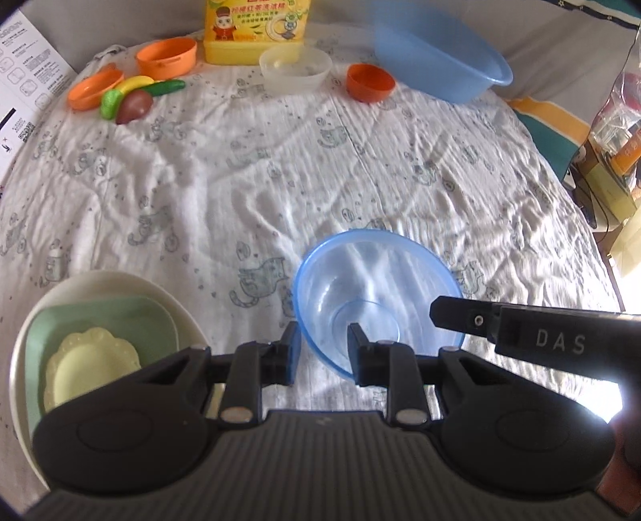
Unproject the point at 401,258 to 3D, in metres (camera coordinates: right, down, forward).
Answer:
(0.050, 0.000, 0.188)

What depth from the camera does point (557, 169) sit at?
0.466m

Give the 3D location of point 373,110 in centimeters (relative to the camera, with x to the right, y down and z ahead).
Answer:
(6.6, -19.4, 35.4)

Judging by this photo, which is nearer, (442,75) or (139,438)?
(139,438)

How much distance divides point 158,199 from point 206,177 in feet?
0.158

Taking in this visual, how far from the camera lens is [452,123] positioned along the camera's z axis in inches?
15.16

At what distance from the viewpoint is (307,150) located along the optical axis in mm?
293

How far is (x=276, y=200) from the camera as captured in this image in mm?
252

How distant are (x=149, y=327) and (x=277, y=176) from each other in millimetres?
172

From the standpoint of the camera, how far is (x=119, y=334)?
16.6cm

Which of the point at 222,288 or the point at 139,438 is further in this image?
the point at 222,288

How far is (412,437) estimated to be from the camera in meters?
0.053

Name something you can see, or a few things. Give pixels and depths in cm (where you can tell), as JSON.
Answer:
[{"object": "cream plate", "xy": [119, 287], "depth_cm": 17.4}, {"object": "green square plate", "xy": [100, 320], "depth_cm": 16.6}, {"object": "yellow detergent jug", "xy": [252, 29], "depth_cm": 31.5}, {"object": "big blue basin", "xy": [436, 60], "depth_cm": 32.6}, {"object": "small yellow scalloped dish", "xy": [88, 365], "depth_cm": 15.0}, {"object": "orange pot", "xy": [166, 55]}]

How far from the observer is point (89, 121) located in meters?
0.263

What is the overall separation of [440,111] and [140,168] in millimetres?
412

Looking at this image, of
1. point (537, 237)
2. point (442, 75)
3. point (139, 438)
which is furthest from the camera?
point (442, 75)

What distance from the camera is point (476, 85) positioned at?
1.179ft

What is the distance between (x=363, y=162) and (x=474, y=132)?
0.226 metres
